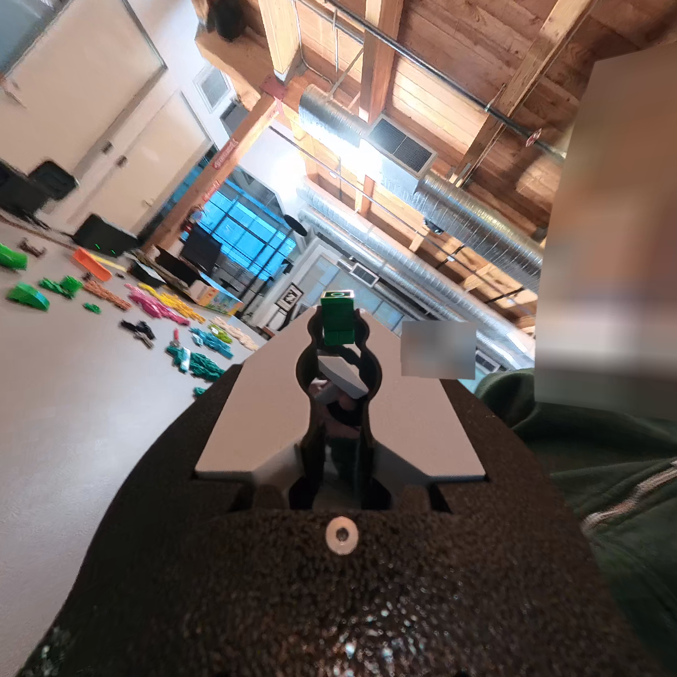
Q: what depth is pixel (80, 341) at
(1) 0.11 m
(2) 0.23 m
A: 2
Q: what depth is pixel (10, 361) at
(1) 1.41 m
(2) 0.69 m
(3) 0.34 m
(4) 0.16 m
A: 4
Q: what depth is pixel (264, 74) at
(1) 1.77 m
(2) 3.58 m
(3) 0.87 m
(4) 7.26 m
A: 2
Q: what depth is pixel (317, 123) at
(1) 4.79 m
(2) 7.73 m
(3) 2.97 m
A: 3
Q: what depth is pixel (568, 446) at
(1) 0.63 m
(2) 0.41 m
(3) 0.27 m
A: 3
